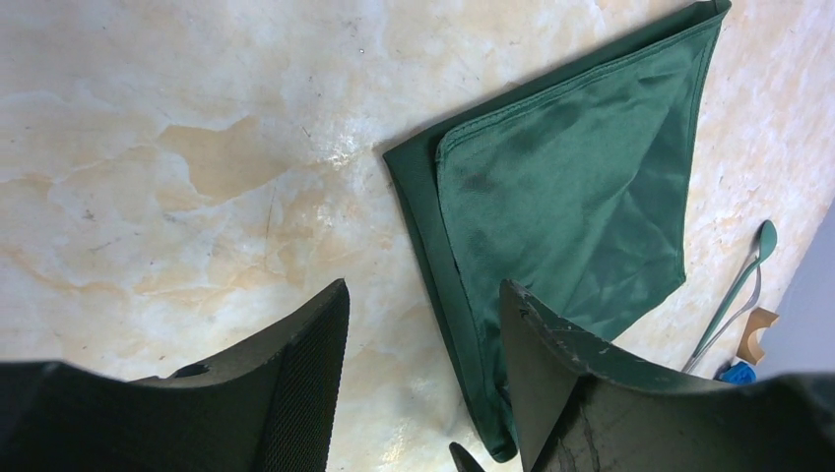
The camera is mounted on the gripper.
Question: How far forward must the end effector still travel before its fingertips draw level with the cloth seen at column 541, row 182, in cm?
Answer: 10 cm.

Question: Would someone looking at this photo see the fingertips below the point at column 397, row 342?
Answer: No.

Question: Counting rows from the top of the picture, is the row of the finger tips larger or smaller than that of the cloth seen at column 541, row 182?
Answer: Larger.

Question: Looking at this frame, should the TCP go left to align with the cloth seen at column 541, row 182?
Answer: No.

